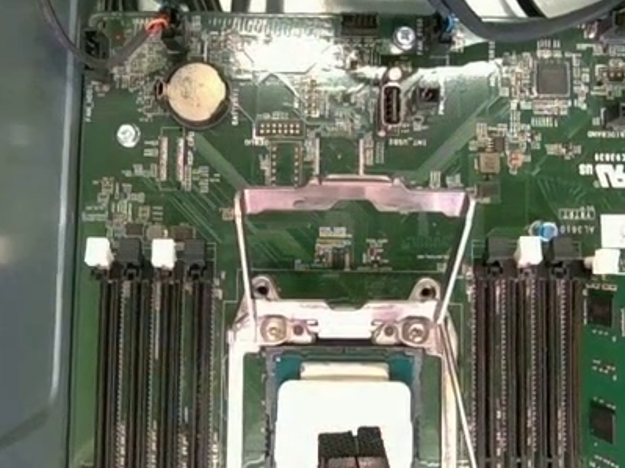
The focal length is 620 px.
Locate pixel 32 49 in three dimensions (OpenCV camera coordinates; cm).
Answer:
(-8.2, -5.4, 17.9)

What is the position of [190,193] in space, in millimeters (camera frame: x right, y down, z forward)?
(-41, -14, 211)

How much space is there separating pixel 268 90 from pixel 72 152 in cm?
6.9

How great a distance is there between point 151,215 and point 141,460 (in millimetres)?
80

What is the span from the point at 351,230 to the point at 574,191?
0.078 meters

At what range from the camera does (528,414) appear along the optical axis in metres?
0.206

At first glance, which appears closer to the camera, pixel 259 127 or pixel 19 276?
pixel 19 276

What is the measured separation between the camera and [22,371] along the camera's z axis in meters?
0.179

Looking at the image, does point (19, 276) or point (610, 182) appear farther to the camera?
point (610, 182)

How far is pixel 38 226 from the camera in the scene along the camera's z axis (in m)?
0.187

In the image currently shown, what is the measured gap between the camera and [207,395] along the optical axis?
20.6 cm

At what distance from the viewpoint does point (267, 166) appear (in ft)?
0.692

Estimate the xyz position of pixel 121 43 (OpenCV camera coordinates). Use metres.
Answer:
(-0.066, -0.066, 0.213)

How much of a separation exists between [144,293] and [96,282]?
1.7 centimetres

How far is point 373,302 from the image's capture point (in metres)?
0.206

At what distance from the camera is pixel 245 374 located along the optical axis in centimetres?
20.6

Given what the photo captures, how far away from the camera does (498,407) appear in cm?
20.6

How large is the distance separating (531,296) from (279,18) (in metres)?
0.128

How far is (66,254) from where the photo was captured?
0.671 feet

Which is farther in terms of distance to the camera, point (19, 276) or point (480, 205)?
point (480, 205)

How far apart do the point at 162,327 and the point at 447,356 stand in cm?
9.3
